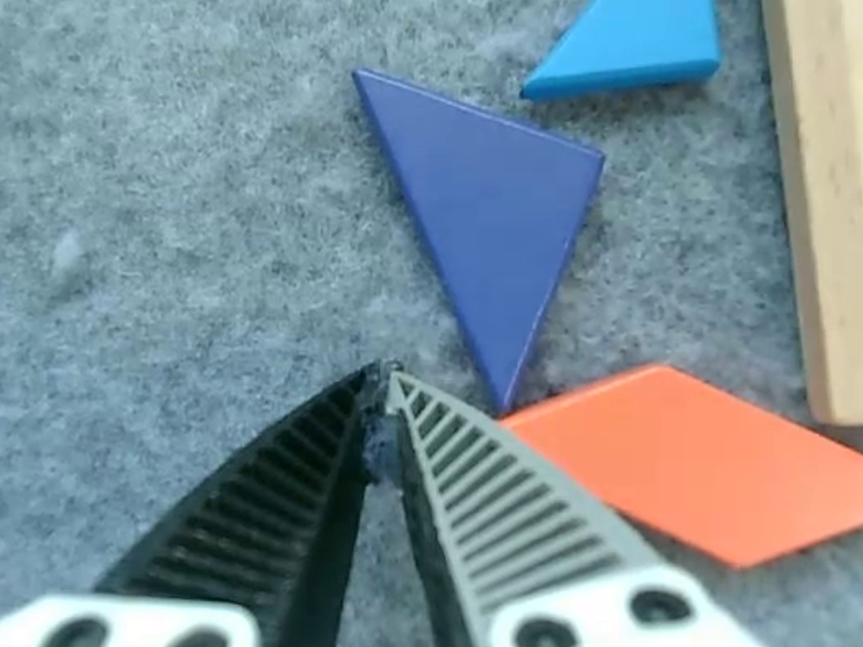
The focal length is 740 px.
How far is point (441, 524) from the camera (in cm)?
8.9
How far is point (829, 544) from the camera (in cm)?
12.7
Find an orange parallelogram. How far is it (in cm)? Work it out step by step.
Pixel: (704, 466)
Opposite edges: (683, 539), (745, 401)
Size in the image = √((745 − 683)² + (539 − 401)²) = 151 px
Real size ≈ 2.4 cm
Distance = focal length × real size / size in the image = 740 × 2.4 / 151 = 11.8 cm
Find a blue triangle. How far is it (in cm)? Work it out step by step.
Pixel: (497, 187)
Opposite edges: (425, 242), (601, 165)
Size in the image = √((601 − 425)² + (242 − 165)²) = 192 px
Real size ≈ 3.2 cm
Distance = focal length × real size / size in the image = 740 × 3.2 / 192 = 12.3 cm
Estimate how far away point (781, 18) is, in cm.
12.9
